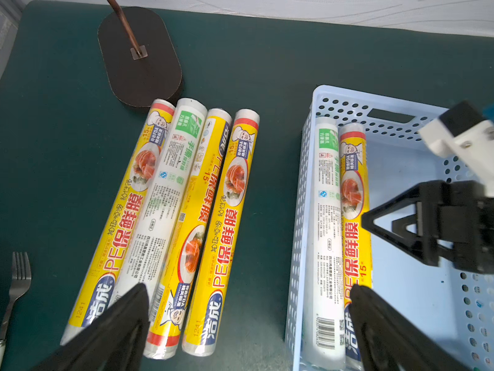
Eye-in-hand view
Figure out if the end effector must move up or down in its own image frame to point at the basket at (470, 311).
down
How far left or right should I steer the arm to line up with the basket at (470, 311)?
28.5 cm right
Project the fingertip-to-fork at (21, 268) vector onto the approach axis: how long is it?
~13.2 cm
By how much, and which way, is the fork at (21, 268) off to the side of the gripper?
30.4 cm left
